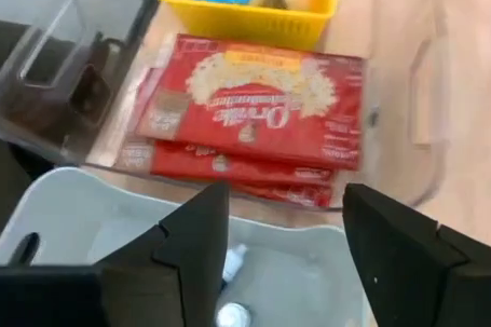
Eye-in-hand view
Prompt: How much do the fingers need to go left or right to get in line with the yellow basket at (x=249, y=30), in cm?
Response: Around 1.2 centimeters to the left.

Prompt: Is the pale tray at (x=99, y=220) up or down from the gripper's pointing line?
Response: The gripper should go down.

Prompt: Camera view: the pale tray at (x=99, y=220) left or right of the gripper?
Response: Looks like left.

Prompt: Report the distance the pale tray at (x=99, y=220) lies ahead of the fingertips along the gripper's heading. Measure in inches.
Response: I'd say 4.8 inches.

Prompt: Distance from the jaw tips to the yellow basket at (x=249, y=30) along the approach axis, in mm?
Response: The yellow basket at (x=249, y=30): 230 millimeters.

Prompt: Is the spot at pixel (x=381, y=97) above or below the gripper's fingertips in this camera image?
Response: The spot at pixel (x=381, y=97) appears above the gripper's fingertips in the camera image.

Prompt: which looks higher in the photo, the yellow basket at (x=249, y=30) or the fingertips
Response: In the photo, the yellow basket at (x=249, y=30) appears higher than the fingertips.

